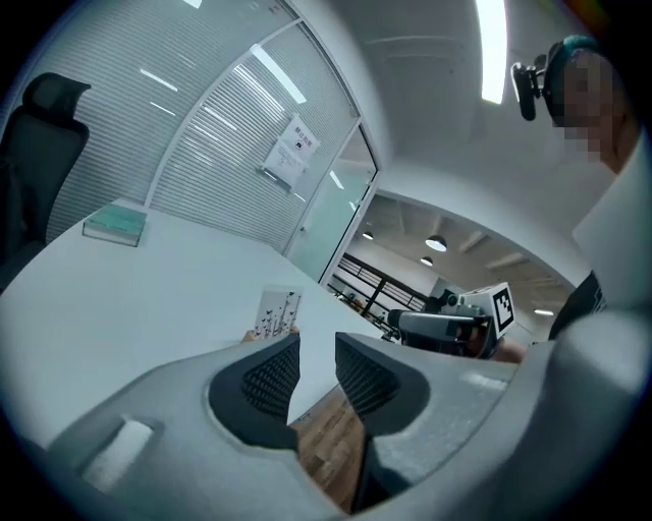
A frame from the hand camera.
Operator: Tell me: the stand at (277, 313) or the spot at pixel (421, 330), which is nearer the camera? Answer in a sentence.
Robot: The spot at pixel (421, 330) is nearer the lens.
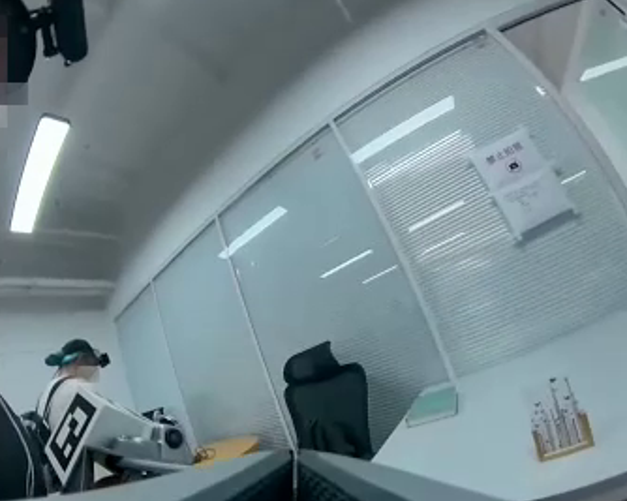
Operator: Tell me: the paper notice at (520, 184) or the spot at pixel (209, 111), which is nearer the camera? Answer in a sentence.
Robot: The paper notice at (520, 184) is nearer the lens.
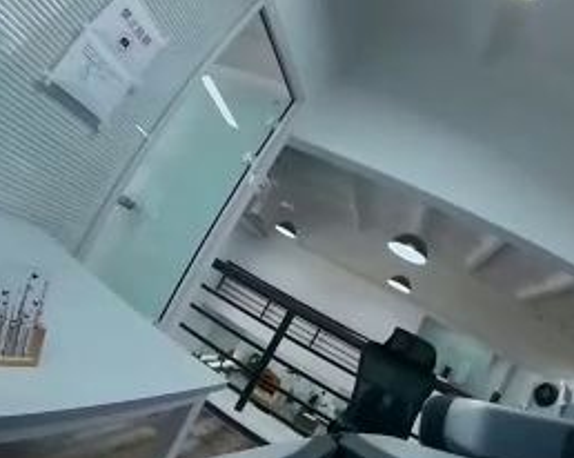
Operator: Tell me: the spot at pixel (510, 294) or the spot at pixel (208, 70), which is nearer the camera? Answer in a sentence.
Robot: The spot at pixel (208, 70) is nearer the lens.
